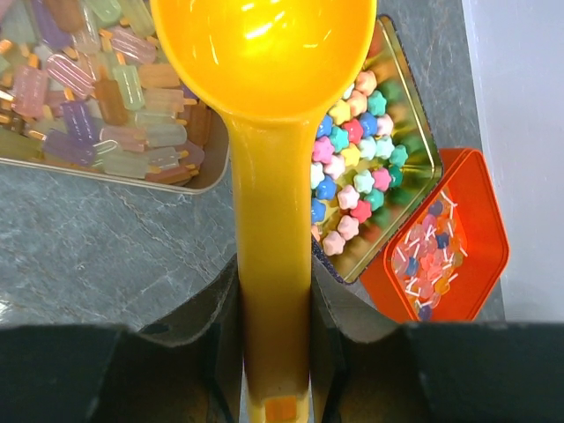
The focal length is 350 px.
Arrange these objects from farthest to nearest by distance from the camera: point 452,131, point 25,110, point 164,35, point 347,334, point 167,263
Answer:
point 452,131, point 167,263, point 25,110, point 164,35, point 347,334

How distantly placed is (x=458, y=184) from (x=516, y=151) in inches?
4.84

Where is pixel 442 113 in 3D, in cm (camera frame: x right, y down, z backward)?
(20.3, -12.4, -42.8)

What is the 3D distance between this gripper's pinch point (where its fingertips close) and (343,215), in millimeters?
204

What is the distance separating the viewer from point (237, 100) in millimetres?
104

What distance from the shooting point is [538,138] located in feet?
1.455

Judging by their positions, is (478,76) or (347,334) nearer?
(347,334)

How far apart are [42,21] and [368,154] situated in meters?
0.272

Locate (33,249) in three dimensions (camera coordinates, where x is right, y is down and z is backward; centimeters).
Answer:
(-15.4, 2.3, -21.3)

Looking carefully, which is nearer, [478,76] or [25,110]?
[25,110]

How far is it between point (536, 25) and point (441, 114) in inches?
5.33

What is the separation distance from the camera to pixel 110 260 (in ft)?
0.781

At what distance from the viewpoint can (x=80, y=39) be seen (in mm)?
206

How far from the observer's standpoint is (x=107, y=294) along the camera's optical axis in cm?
24.0

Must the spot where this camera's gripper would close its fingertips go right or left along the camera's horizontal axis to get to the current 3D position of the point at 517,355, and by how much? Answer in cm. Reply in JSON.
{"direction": "right", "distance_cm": 2.4}

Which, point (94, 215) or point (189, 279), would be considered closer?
point (94, 215)

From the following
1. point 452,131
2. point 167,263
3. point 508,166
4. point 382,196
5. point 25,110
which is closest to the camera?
point 25,110

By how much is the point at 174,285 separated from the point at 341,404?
22.2 cm

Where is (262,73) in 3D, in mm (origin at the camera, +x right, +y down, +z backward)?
(-6, -46, -113)

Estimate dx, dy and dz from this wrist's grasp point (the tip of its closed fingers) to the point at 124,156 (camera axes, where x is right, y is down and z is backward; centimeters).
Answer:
(-9.8, -5.7, -7.2)

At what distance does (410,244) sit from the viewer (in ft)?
1.328

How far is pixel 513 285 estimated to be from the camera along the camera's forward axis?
0.576 meters

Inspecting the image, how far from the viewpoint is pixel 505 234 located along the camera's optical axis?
1.427 ft

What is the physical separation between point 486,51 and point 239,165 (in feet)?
1.568

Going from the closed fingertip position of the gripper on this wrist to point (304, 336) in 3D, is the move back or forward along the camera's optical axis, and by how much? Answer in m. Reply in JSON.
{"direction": "back", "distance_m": 0.039}

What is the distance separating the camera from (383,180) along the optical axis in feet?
1.156

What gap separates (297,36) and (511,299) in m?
0.650
